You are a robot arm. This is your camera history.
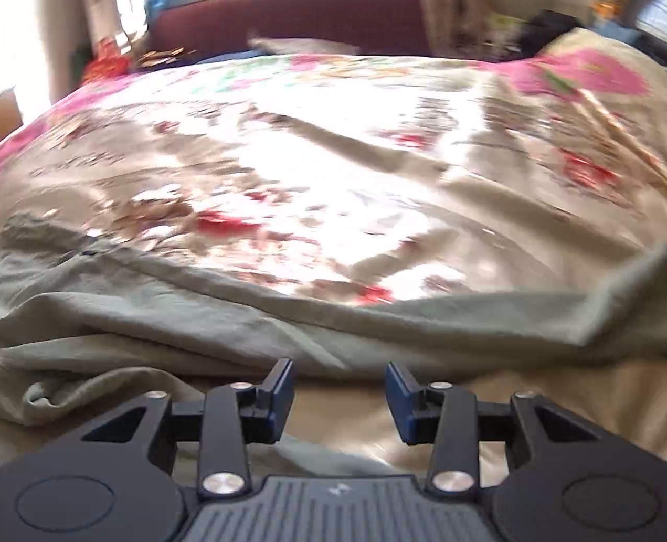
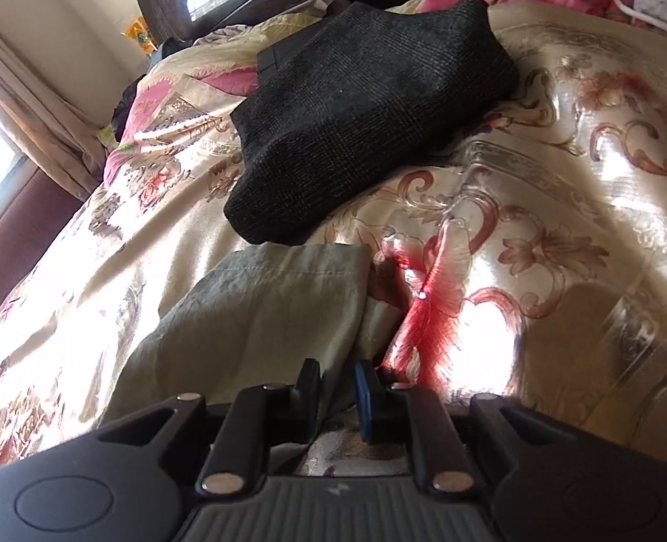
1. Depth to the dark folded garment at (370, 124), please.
21.8 centimeters.
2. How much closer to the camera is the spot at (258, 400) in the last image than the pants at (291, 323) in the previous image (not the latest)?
17.6 centimeters.
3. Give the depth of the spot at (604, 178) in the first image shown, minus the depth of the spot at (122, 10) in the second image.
-99.8 centimeters.
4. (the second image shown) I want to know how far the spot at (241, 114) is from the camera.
36.6 centimeters.
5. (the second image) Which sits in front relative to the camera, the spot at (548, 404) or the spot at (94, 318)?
The spot at (548, 404).
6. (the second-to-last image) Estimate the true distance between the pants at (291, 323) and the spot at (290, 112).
47.1 centimeters.
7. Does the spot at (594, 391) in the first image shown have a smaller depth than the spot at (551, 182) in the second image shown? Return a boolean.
False
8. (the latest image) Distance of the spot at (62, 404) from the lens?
31.1 centimeters.
